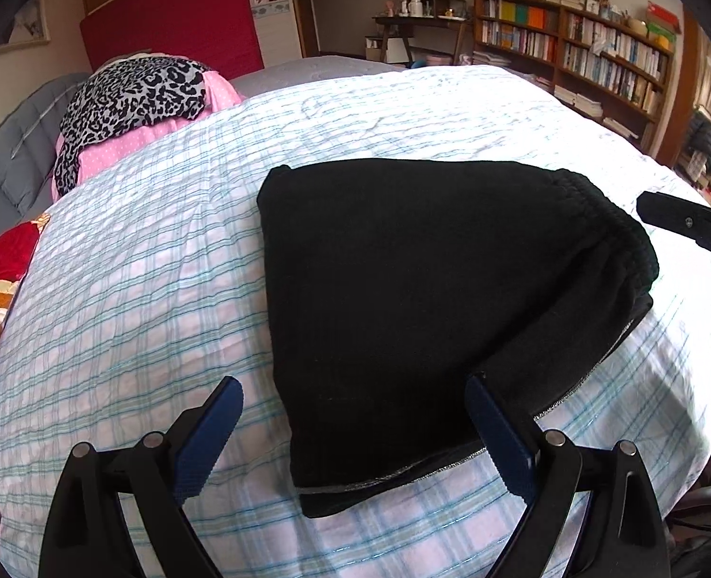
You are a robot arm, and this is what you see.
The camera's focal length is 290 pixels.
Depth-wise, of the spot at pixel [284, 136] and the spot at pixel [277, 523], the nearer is the spot at pixel [277, 523].
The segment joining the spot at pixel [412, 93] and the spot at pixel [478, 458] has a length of 23.7in.
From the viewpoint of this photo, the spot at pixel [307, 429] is 4.8in away.
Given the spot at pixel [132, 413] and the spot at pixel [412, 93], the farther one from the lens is the spot at pixel [412, 93].
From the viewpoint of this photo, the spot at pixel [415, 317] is 5.5in away.
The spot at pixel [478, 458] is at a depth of 4.8in.
